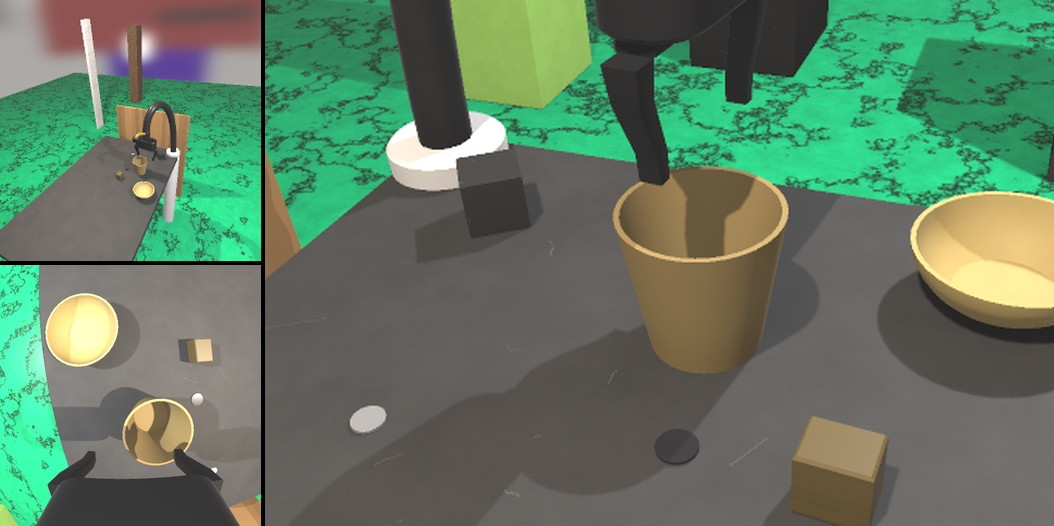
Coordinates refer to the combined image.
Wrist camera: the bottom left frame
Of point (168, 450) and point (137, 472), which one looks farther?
point (137, 472)

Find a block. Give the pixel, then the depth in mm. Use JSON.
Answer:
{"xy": [200, 350], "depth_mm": 235}

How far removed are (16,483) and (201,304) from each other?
1.62 m

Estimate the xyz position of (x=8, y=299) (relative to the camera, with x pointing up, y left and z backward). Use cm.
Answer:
(65.1, 83.5, -85.4)

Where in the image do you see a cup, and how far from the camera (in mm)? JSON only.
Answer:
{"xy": [157, 430], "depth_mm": 287}

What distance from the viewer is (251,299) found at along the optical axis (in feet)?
0.82

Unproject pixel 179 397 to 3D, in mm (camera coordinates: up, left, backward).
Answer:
(-3, -82, -284)

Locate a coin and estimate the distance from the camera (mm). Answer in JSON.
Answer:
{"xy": [196, 399], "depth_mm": 283}

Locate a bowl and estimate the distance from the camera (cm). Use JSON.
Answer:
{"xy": [81, 330], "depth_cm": 26.0}

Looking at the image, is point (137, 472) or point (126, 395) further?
point (137, 472)

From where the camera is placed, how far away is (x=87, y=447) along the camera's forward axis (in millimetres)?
298

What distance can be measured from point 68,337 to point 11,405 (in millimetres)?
1014

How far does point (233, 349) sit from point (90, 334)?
253 mm

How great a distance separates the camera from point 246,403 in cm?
28.7

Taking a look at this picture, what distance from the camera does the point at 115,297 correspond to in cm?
25.4

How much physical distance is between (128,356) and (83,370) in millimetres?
77

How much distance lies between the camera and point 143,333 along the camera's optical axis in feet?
0.87

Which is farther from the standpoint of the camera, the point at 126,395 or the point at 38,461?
the point at 38,461

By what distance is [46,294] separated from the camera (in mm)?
250

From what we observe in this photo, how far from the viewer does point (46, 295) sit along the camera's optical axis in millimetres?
251

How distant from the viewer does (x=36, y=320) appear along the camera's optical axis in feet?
2.92
